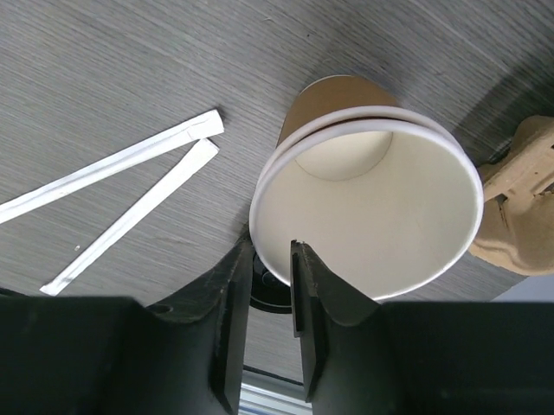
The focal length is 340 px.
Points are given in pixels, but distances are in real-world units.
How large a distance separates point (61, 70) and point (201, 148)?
9.2 centimetres

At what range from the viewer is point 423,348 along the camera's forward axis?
0.103 ft

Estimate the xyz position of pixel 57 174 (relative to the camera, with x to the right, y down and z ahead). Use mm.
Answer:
(-161, -24, 245)

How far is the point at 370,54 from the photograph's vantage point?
190mm

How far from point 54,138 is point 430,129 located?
0.770ft

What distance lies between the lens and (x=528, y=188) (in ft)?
0.76

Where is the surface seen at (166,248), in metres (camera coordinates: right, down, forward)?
(-0.095, 0.035, 0.287)

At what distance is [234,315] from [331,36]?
6.42 inches

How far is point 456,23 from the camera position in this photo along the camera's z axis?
179 millimetres

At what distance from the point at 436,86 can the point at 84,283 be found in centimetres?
33.5

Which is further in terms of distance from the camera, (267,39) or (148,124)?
(148,124)

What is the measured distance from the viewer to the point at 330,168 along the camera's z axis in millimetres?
211

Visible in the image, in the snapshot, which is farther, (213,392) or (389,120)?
(389,120)

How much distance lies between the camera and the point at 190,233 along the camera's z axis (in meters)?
0.28

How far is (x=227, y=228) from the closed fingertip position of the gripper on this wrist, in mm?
128

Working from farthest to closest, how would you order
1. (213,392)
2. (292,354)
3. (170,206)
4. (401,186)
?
1. (292,354)
2. (170,206)
3. (401,186)
4. (213,392)

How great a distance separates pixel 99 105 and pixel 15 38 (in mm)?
52

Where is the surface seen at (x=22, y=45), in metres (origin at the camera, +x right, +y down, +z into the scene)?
(-0.147, -0.093, 0.192)

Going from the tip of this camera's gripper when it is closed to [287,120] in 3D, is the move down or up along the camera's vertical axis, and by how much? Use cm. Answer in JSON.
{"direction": "up", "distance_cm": 6.3}

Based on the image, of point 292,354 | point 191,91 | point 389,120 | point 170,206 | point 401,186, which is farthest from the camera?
point 292,354

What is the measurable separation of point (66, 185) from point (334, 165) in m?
0.20

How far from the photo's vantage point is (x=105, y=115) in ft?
0.71

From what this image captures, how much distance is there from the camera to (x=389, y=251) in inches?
6.52

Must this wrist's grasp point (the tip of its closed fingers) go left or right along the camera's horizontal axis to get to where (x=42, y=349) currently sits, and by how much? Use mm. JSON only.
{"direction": "left", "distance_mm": 19}

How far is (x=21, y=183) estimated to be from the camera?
25.1 cm

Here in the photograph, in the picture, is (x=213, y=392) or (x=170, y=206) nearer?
(x=213, y=392)

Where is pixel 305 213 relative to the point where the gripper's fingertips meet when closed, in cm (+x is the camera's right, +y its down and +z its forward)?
(1.8, -1.4, 3.7)
